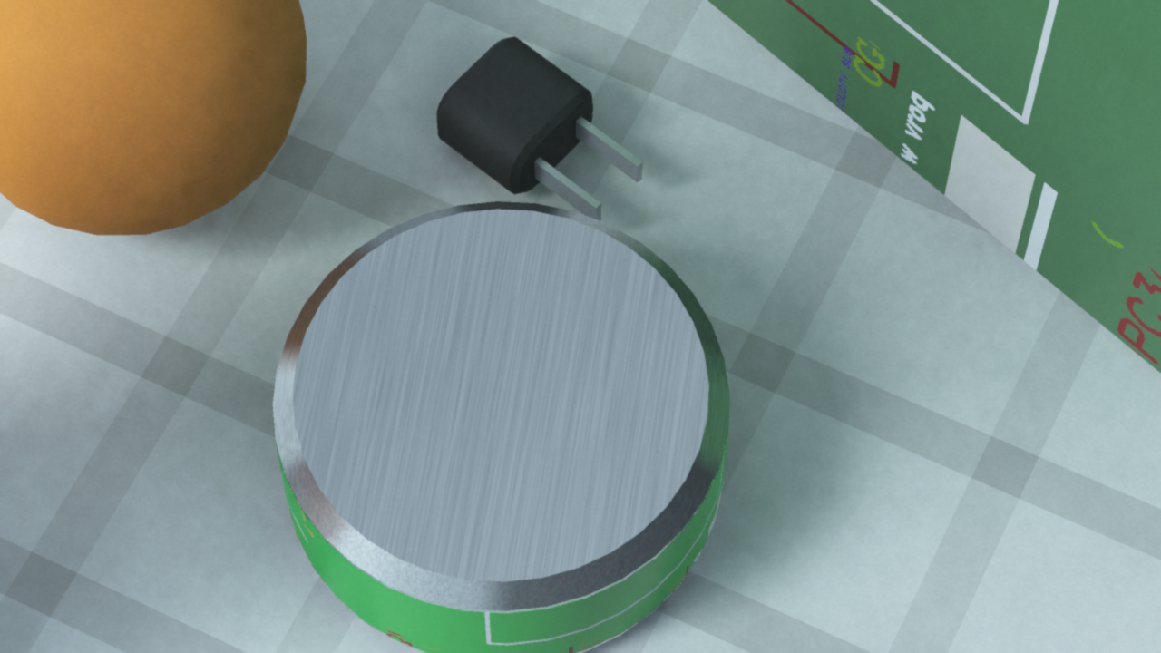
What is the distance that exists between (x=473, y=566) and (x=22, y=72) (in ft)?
0.411

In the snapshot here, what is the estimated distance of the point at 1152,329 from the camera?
610 millimetres

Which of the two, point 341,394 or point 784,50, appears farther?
point 784,50

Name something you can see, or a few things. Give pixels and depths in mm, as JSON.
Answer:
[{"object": "charger", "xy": [525, 123], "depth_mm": 626}]

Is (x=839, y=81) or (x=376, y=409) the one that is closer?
(x=376, y=409)

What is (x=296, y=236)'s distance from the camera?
0.634 metres

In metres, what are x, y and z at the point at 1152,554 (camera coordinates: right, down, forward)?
(0.110, 0.044, 0.602)

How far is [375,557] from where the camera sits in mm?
565

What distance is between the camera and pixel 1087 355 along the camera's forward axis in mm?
622

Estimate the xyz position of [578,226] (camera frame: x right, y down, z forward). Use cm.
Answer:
(0.0, -1.9, 59.5)

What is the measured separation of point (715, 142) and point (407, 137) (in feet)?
0.208

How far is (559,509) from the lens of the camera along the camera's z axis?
0.568 meters

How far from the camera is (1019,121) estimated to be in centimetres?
59.5

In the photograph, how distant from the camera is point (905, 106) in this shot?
2.051ft

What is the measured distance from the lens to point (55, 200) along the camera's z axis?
1.959 feet

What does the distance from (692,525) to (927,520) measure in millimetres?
55

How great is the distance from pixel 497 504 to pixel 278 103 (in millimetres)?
93

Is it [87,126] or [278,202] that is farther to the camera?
[278,202]
